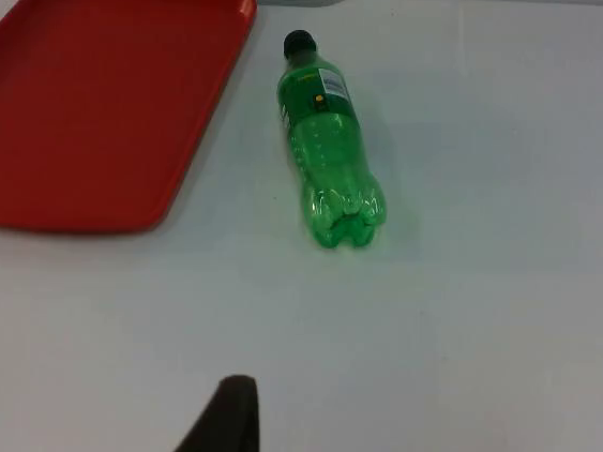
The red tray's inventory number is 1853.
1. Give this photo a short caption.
Green bottle beside a red tray
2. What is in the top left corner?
A red tray
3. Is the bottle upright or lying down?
The bottle is lying on its side.
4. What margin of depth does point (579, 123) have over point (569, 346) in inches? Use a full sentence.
The additional distance from the camera to point (579, 123), beyond point (569, 346), is 5.7 inches.
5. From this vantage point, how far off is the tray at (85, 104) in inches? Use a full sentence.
The distance between the lens and the tray at (85, 104) is 23.9 inches.
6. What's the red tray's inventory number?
1853
